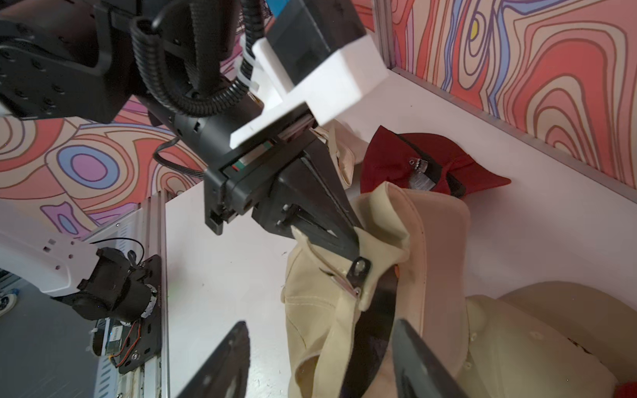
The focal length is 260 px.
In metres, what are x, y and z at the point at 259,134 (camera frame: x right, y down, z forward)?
(-0.036, -0.037, 0.158)

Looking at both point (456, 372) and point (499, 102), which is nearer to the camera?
point (456, 372)

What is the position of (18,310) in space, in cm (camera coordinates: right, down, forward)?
(-67.4, 23.4, 60.7)

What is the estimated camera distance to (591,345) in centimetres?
28.3

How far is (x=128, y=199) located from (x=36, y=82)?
62.8 cm

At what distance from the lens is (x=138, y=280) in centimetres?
53.1

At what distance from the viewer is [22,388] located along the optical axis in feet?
1.602

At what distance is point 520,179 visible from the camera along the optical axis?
427 mm

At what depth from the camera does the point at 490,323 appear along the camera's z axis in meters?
0.253

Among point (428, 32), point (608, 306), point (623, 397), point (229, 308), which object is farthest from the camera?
point (428, 32)

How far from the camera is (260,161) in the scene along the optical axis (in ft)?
0.509

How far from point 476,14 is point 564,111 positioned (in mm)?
224

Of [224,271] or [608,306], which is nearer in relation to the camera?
[608,306]

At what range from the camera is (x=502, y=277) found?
0.356 meters

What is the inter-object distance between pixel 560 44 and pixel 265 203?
19.67 inches

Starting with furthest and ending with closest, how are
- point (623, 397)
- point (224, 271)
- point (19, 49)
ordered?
point (224, 271) → point (623, 397) → point (19, 49)

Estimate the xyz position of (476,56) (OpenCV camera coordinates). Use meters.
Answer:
(0.321, -0.272, 0.508)

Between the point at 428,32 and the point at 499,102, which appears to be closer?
the point at 499,102

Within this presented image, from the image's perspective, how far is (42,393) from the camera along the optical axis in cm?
47.1

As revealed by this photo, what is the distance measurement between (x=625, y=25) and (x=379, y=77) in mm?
436

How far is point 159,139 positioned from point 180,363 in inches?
18.58

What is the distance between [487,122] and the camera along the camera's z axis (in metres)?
0.515

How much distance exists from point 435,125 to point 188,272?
0.588 m
